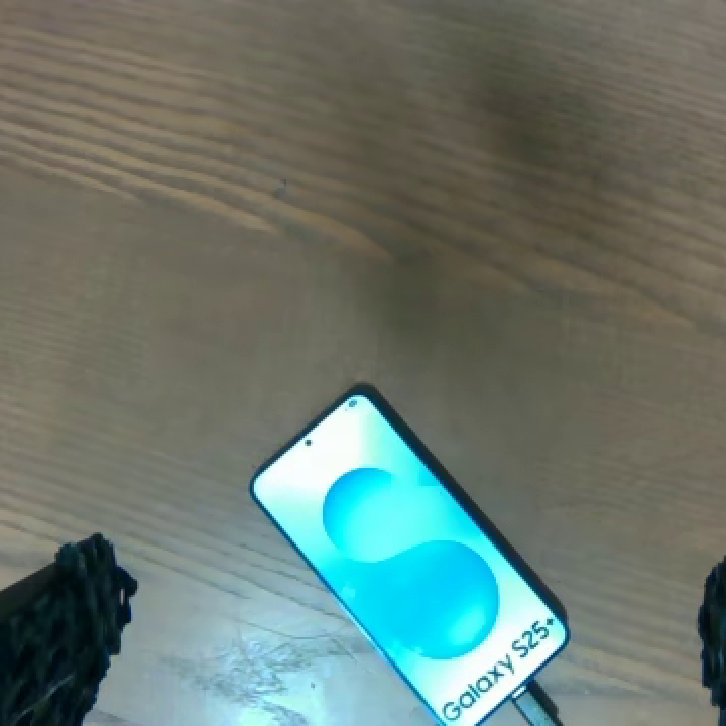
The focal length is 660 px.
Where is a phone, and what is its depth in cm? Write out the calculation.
Position in the image: (440, 593)
Opposite edges: (302, 432), (522, 688)
Apparent size = sqrt((522 - 302)^2 + (688 - 432)^2) = 338 px
True size: about 15.8 cm
Distance = focal length * true size / apparent size = 660 * 15.8 / 338 = 30.9 cm
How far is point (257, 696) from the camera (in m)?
0.308
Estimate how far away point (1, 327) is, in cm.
33.1
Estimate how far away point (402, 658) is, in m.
0.305
